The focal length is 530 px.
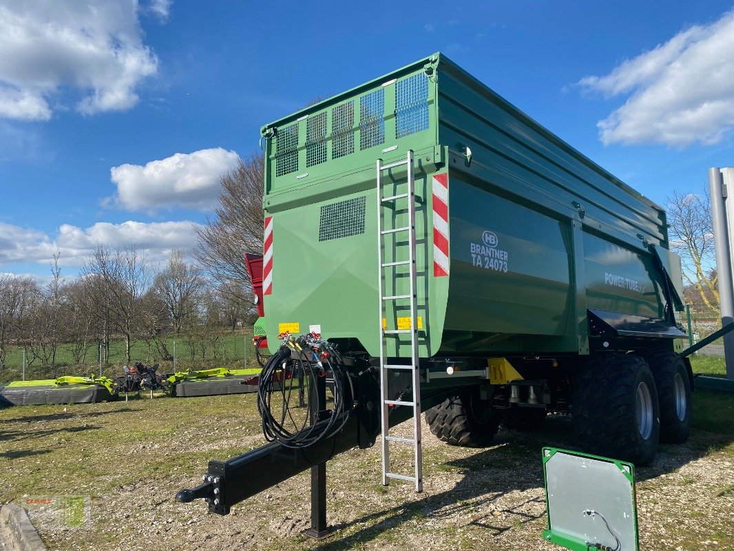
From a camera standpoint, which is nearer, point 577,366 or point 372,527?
point 372,527

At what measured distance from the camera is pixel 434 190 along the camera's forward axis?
12.7 feet

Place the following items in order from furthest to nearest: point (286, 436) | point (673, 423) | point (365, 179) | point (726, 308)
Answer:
1. point (726, 308)
2. point (673, 423)
3. point (365, 179)
4. point (286, 436)

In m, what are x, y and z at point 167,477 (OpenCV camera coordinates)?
(-2.15, 2.18, 5.71)

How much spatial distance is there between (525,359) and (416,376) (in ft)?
7.68

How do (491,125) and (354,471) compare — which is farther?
(354,471)

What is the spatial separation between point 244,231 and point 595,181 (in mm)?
17030

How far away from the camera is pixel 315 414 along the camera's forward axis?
3928 mm

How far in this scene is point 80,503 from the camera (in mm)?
4934

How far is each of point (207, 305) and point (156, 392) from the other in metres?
11.0

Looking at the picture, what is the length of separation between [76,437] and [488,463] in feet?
20.7

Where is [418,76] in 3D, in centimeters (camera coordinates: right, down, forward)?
(40, -153, 408)

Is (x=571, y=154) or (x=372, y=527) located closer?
(x=372, y=527)

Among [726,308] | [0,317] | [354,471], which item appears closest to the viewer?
[354,471]

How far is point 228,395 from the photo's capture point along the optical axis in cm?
1284

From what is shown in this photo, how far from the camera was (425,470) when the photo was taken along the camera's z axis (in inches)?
219

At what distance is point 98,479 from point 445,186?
16.0 ft

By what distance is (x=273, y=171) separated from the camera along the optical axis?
5203 millimetres

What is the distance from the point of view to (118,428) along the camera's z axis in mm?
8891

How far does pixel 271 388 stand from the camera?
13.0 feet

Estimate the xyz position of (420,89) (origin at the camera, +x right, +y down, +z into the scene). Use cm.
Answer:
(41, -142, 406)

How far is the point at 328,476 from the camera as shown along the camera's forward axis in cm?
536

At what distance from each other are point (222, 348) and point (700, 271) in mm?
20443
